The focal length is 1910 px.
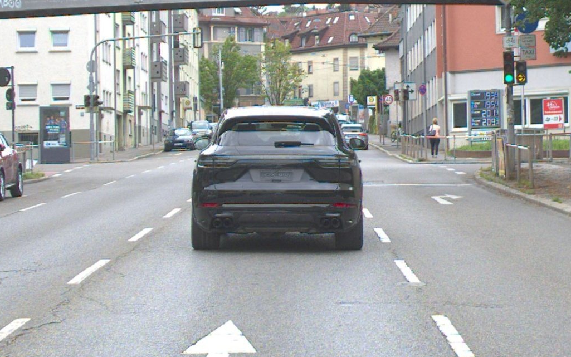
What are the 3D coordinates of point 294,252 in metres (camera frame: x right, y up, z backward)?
(0.11, -0.82, -21.56)

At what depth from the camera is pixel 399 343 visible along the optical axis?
13.0m

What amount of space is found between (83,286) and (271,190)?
374 cm

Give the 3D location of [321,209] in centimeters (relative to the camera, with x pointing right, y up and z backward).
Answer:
(39, -33, -2087)

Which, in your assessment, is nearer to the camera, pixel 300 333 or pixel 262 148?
pixel 300 333

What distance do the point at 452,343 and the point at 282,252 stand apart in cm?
856

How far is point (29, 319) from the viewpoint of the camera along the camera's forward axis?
1471 centimetres

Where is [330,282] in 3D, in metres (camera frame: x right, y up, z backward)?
(0.42, -0.96, -17.93)

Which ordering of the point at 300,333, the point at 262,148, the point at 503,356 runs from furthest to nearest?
the point at 262,148 → the point at 300,333 → the point at 503,356

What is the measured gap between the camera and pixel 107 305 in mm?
15876

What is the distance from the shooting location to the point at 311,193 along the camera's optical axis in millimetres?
20895

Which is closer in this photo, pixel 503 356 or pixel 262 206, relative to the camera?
pixel 503 356

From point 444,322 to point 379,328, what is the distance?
0.53 m

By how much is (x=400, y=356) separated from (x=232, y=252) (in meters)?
9.31

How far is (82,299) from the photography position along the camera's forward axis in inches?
640

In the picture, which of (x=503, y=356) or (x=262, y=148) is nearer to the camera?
(x=503, y=356)

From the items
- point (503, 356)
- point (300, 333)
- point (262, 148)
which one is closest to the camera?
point (503, 356)

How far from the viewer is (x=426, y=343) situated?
12964mm

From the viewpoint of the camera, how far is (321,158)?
2088 cm

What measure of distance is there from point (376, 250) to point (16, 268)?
4.10 meters

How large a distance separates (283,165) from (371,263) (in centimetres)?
153

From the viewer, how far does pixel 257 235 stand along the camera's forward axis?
2151cm

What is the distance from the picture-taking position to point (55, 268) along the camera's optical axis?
65.4ft
